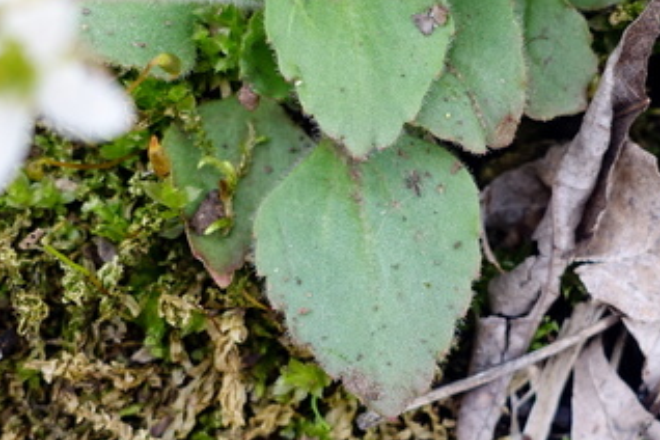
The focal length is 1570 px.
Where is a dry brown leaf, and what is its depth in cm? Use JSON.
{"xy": [561, 223], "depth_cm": 15.8}
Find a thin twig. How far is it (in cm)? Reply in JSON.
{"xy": [513, 364], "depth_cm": 15.5}
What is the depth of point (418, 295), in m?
0.146
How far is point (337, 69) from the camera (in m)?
0.143
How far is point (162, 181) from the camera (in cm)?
15.3
